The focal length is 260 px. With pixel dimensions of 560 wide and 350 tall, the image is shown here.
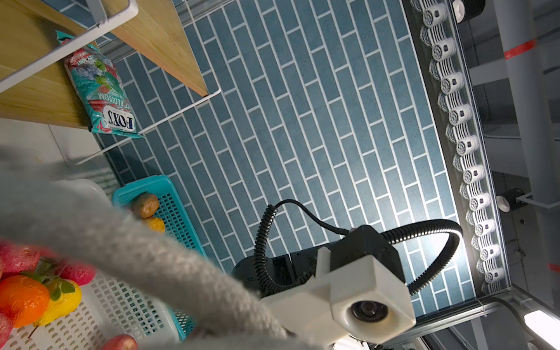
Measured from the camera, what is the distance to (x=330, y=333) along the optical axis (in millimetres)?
137

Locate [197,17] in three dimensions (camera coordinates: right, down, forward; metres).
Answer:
(-0.214, -0.374, 0.693)

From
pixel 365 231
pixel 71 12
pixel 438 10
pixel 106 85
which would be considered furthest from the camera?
pixel 438 10

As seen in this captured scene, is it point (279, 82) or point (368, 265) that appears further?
point (279, 82)

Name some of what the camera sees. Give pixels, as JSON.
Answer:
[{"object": "straps", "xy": [112, 230]}]

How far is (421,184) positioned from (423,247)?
0.601 feet

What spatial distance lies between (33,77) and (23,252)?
222 mm

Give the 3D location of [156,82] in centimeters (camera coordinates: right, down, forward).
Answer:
(-33.7, -23.3, 72.0)

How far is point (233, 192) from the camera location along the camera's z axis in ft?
2.50

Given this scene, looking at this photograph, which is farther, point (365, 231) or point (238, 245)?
point (238, 245)

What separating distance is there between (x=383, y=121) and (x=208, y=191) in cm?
52.1

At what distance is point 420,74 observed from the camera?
0.70 m

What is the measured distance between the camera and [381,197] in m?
0.75

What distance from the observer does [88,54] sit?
0.42m

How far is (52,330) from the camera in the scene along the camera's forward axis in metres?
0.39

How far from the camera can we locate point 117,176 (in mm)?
766

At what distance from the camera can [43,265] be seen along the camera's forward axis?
0.39 m

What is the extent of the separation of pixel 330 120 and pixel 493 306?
0.71 metres
